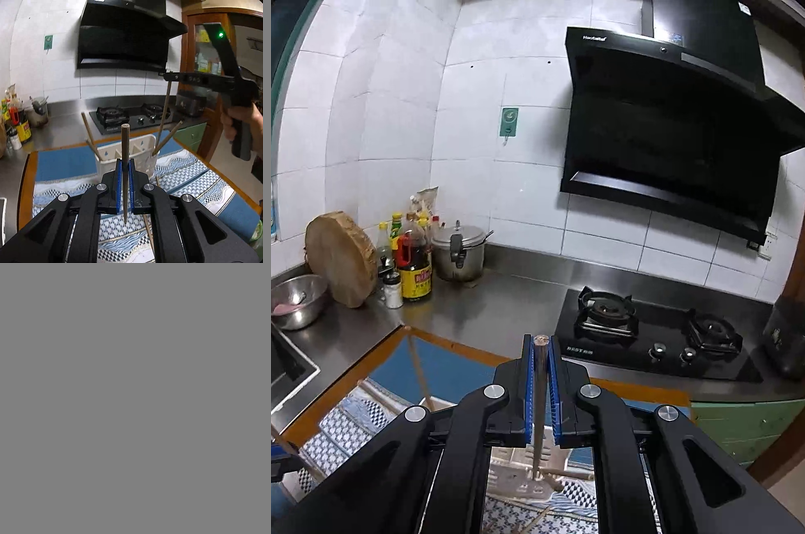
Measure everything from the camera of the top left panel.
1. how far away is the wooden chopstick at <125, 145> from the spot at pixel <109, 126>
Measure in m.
0.723
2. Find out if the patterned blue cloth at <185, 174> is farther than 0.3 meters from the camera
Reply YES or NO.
YES
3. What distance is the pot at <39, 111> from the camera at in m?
0.589
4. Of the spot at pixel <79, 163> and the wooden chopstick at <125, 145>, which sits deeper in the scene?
spot at pixel <79, 163>
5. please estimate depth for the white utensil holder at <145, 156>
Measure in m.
0.331
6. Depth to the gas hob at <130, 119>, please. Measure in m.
0.964
